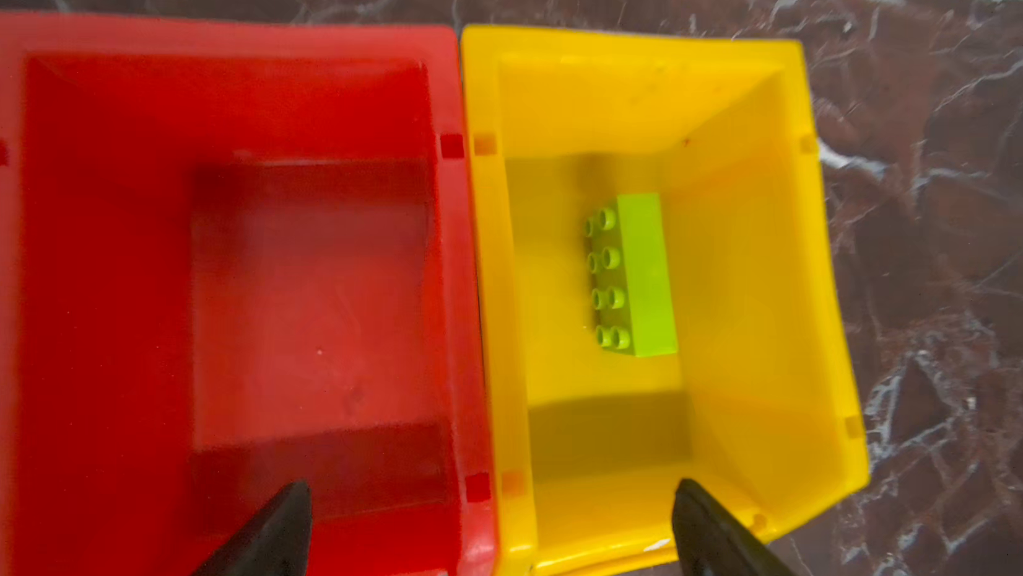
> Can the hand, opened 0.07 m, get around the lime green lego? Reply YES or NO.
YES
> Tell me the distance between the lime green lego seen at x=623, y=230 and the red container seen at x=226, y=321. Measure in m.
around 0.171 m
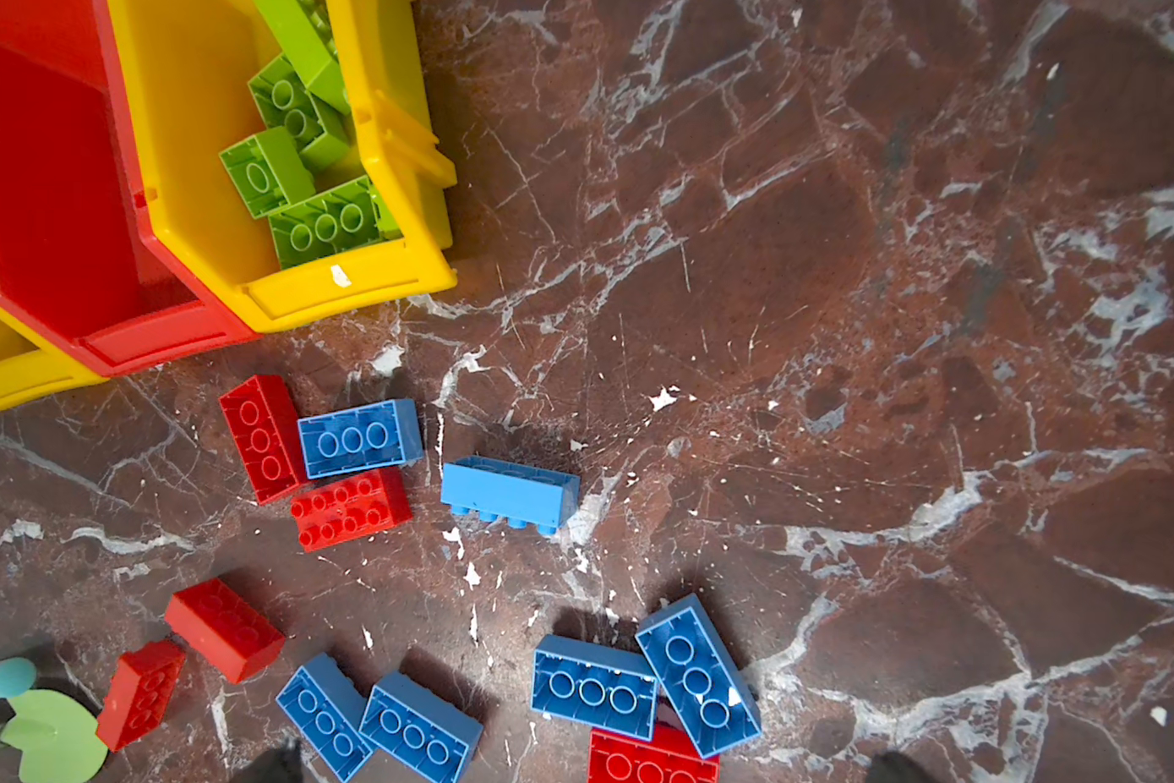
> Can the hand, opened 0.03 m, get around the blue brick seen at x=417, y=726? Reply YES or NO.
NO
> Tell me the distance between the red lego seen at x=654, y=775 and the blue brick seen at x=417, y=726. Measure in m.
around 0.132 m
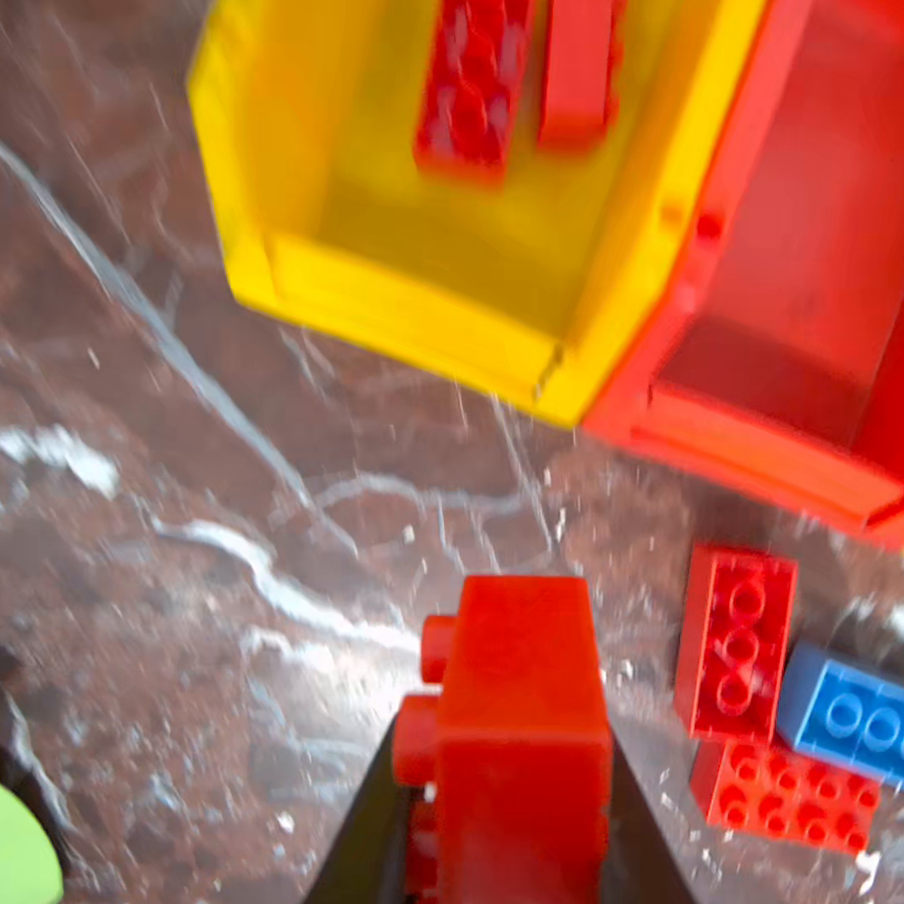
> Can the hand, opened 0.026 m, get around the red lego seen at x=739, y=590? Reply YES or NO.
NO
> Tell me the distance between the blue brick seen at x=854, y=721 and the red container seen at x=876, y=359. Measure in m.
around 0.129 m
